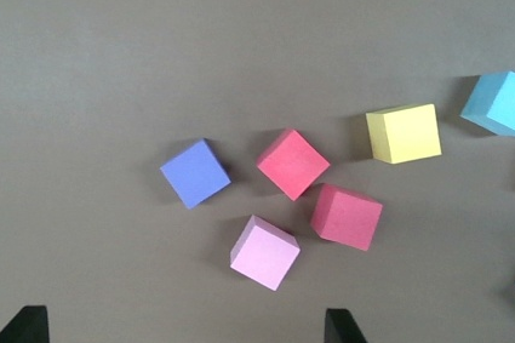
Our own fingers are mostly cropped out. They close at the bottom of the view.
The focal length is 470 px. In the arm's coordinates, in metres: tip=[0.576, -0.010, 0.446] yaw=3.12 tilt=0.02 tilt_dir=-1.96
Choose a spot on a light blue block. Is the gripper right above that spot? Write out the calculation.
Light blue block: at (194, 173)
Where the gripper would land: (205, 189)
Offset right in the picture ≈ -0.011 m
Offset up in the picture ≈ 0.019 m
Picture right, in the arm's axes = (cos(yaw), sin(yaw)) = (cos(3.12), sin(3.12)) = (-1.000, 0.022)
Picture up, in the arm's axes = (-sin(yaw), cos(yaw)) = (-0.022, -1.000)
Move = offset right × picture right + offset up × picture up = -0.011 × (-1.000, 0.022) + 0.019 × (-0.022, -1.000) = (0.011, -0.019) m
Target = tip + move = (0.576, -0.010) + (0.011, -0.019) = (0.587, -0.029) m
Distance to move = √(0.011² + (-0.019)²) = 0.022 m
Lined up (within 0.02 m)? 0.022 ≥ 0.02, so no
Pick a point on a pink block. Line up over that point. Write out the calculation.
Pink block: at (264, 252)
Where the gripper would land: (205, 189)
Offset right in the picture ≈ 0.070 m
Offset up in the picture ≈ -0.080 m
Picture right, in the arm's axes = (cos(yaw), sin(yaw)) = (cos(3.12), sin(3.12)) = (-1.000, 0.022)
Picture up, in the arm's axes = (-sin(yaw), cos(yaw)) = (-0.022, -1.000)
Move = offset right × picture right + offset up × picture up = 0.070 × (-1.000, 0.022) + (-0.080) × (-0.022, -1.000) = (-0.068, 0.082) m
Target = tip + move = (0.576, -0.010) + (-0.068, 0.082) = (0.508, 0.072) m
Distance to move = √((-0.068)² + 0.082²) = 0.107 m
Already lined up (within 0.02 m)? 0.107 ≥ 0.02, so no
